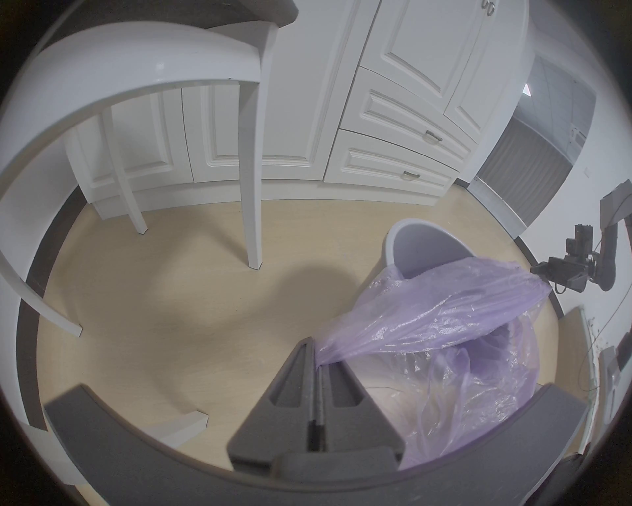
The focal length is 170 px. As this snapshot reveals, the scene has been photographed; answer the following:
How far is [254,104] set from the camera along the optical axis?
5.65 inches

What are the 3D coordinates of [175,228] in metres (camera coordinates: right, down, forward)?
(-0.399, -0.073, 0.399)

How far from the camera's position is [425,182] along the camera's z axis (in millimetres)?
707

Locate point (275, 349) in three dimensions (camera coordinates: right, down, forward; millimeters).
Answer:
(-77, 178, 289)

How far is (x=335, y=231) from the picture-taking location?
537 millimetres

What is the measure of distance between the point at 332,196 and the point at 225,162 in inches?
15.39

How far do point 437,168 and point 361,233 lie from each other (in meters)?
0.550

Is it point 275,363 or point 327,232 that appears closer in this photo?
point 275,363

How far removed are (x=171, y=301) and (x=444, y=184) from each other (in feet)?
3.969

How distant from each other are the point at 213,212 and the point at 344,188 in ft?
1.521

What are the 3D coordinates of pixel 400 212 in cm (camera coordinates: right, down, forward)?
(39.2, -19.0, 73.1)

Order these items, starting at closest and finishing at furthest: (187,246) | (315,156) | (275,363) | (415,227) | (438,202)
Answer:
(415,227) → (275,363) → (187,246) → (315,156) → (438,202)

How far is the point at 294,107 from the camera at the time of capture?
0.342 meters

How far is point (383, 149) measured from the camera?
20.07 inches

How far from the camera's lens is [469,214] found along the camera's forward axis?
113.0 centimetres

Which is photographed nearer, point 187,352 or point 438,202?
point 187,352

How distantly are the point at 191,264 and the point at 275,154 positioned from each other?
0.364 m

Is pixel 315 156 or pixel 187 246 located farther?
pixel 315 156

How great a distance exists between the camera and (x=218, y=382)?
0.226 m

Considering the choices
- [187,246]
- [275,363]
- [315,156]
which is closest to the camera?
[275,363]

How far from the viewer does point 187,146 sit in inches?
12.63

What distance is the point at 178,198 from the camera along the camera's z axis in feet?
1.387

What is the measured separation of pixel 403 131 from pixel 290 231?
51.0 centimetres
